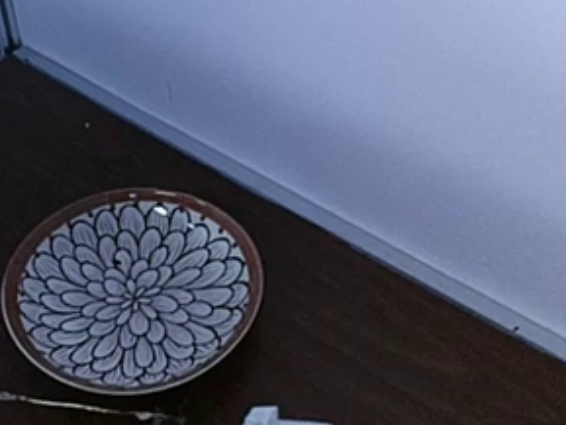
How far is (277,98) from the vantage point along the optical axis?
606 millimetres

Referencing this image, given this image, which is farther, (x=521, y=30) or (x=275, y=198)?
(x=275, y=198)

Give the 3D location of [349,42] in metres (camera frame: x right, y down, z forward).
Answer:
(0.055, -0.134, 0.518)

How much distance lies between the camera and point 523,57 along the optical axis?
431mm

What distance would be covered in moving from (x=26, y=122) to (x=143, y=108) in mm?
136

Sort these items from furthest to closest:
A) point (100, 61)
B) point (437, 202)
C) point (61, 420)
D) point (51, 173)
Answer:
point (100, 61) > point (51, 173) > point (437, 202) > point (61, 420)

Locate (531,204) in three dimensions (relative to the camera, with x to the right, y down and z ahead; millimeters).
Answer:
(195, -1, 499)

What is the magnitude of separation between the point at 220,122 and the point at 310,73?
14.4cm

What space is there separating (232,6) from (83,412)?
0.364 metres

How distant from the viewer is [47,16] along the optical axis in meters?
0.761

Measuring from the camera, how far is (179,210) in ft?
1.892

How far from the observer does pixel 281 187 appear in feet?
2.162

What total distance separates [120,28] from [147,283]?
1.000 feet

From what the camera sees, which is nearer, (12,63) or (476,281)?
(476,281)

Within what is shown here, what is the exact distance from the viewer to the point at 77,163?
0.656 m

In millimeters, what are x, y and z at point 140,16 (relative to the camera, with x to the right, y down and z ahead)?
(-147, -203, 657)

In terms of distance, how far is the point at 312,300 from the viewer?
1.809ft

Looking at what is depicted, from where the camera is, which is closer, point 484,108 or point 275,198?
point 484,108

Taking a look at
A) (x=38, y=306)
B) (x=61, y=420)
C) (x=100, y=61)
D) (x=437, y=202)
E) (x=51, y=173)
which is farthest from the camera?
(x=100, y=61)

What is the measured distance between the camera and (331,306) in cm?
54.7

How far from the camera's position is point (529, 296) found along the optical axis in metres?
0.550

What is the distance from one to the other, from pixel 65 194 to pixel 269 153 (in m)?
0.205

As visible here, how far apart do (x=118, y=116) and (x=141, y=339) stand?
0.319 metres
